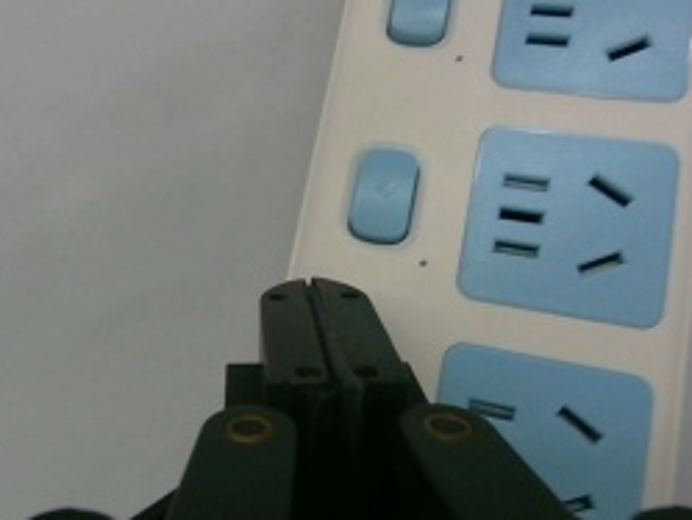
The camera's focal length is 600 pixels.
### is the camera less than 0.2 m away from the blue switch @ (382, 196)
Yes

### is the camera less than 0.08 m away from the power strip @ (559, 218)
No

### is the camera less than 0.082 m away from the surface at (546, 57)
No

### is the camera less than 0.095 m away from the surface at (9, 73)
No

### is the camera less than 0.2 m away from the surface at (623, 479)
Yes

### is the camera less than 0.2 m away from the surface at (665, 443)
Yes

